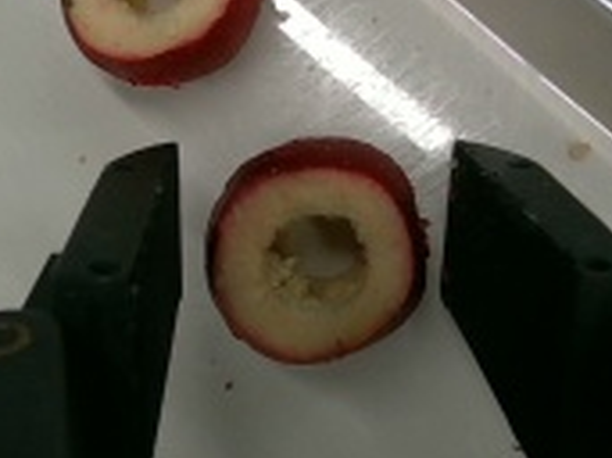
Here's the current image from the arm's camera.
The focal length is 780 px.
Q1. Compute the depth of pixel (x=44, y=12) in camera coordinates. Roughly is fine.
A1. approx. 5 inches

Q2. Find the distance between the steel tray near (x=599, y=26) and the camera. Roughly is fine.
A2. approx. 4 inches

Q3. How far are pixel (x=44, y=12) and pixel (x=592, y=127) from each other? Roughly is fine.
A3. approx. 3 inches

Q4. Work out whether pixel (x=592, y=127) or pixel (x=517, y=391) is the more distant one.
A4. pixel (x=592, y=127)

